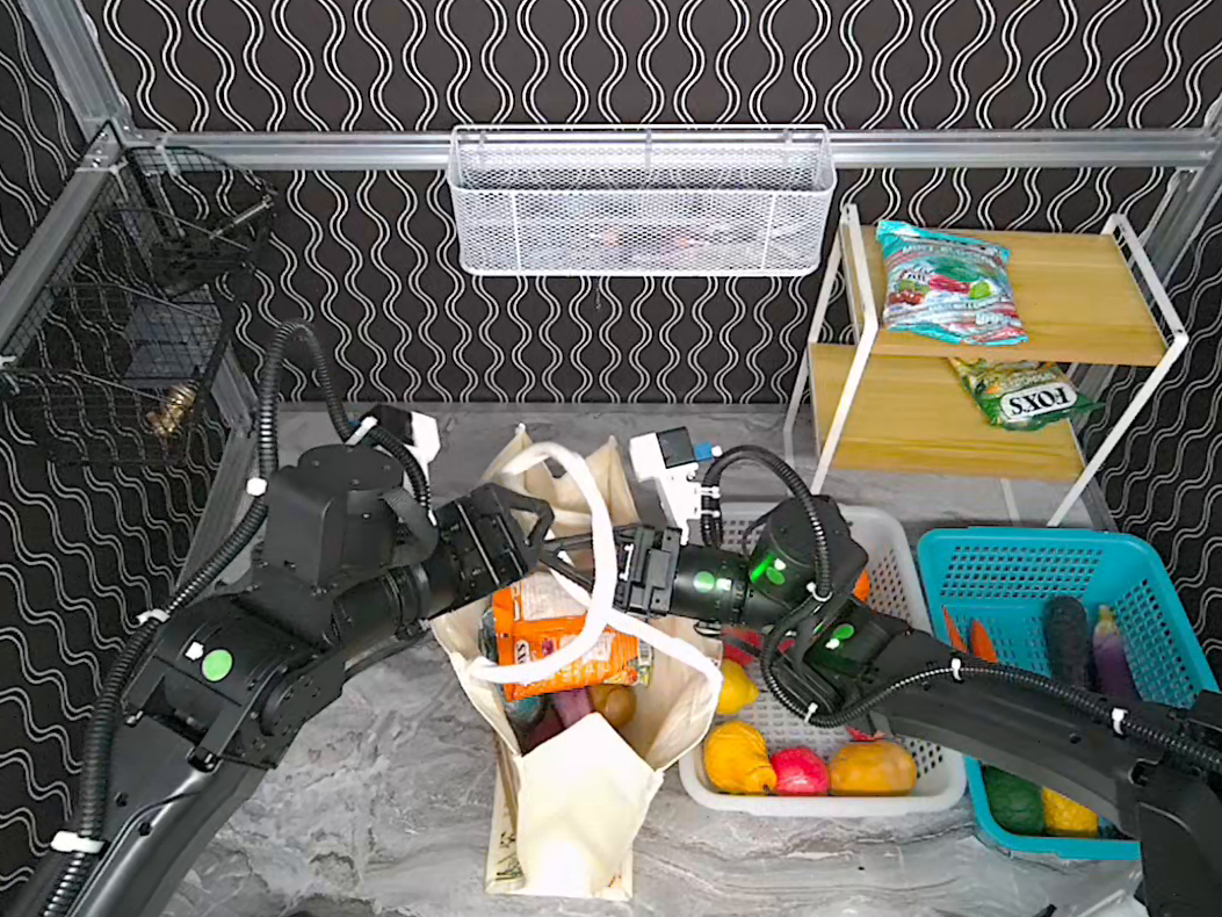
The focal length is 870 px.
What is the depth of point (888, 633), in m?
0.615
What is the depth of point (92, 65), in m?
0.870
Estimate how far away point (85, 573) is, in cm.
91.3
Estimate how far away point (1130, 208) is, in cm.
102.2
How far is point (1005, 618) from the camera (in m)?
1.011
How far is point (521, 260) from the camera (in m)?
0.927
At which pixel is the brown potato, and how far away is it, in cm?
(617, 701), 85.7 cm
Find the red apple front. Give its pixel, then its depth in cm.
(799, 771), 83.2 cm
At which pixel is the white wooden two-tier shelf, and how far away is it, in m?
(982, 411), 0.992 m
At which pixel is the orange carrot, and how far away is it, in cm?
(980, 643), 98.0 cm
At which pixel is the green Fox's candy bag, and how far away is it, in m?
(1021, 395), 0.978 m
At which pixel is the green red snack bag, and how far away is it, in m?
(953, 289), 0.820 m
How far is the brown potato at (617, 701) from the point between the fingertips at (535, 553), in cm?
26.1
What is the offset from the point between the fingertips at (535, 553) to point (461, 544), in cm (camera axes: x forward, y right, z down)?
-10.0, -3.9, -1.1
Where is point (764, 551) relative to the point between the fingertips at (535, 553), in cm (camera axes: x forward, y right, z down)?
-7.9, 16.0, -0.6
